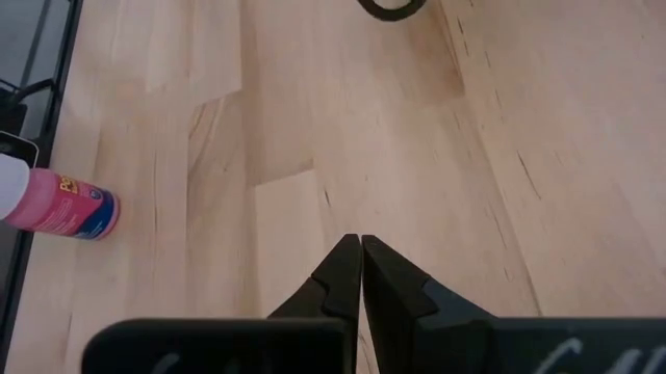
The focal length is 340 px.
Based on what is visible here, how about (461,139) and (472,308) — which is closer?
(472,308)

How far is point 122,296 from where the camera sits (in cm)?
21.6

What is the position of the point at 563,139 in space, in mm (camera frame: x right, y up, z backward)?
(112, 24, -161)

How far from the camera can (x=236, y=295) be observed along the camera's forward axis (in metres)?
0.19

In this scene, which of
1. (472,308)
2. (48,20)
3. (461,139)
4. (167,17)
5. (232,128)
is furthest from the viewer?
(48,20)

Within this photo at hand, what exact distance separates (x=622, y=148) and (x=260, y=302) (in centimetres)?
19.1

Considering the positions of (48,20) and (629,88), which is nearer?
(629,88)

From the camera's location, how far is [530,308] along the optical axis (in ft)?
0.47

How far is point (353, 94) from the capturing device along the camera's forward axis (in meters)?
0.21

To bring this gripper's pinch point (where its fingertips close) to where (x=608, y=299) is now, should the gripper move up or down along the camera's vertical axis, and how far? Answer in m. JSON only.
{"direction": "down", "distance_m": 0.026}

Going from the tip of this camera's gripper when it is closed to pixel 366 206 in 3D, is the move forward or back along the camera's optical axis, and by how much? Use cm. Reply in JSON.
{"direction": "forward", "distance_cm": 7.3}

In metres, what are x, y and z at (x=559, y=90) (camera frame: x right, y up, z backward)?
(0.116, 0.050, -0.169)

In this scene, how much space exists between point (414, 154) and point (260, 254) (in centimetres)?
10.3

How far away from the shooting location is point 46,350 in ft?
0.72

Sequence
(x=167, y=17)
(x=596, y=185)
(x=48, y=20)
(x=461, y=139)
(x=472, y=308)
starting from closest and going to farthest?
1. (x=472, y=308)
2. (x=596, y=185)
3. (x=461, y=139)
4. (x=167, y=17)
5. (x=48, y=20)

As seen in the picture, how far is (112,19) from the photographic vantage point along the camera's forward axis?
33.7 cm

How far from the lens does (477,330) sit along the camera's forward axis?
0.04 meters

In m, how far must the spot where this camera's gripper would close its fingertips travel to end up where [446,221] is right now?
0.07

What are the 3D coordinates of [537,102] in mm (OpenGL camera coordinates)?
(105, 45, -171)

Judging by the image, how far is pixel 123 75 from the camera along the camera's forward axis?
298mm

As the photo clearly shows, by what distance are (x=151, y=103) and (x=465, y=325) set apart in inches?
11.62

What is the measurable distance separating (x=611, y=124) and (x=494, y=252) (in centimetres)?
8.2

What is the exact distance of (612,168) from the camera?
0.493 feet

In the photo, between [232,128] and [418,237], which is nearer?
[418,237]

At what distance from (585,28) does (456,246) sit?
5.31 inches

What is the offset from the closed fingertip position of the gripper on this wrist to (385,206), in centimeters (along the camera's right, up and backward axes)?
(1.8, 1.0, -7.0)

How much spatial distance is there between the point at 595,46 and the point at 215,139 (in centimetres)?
22.8
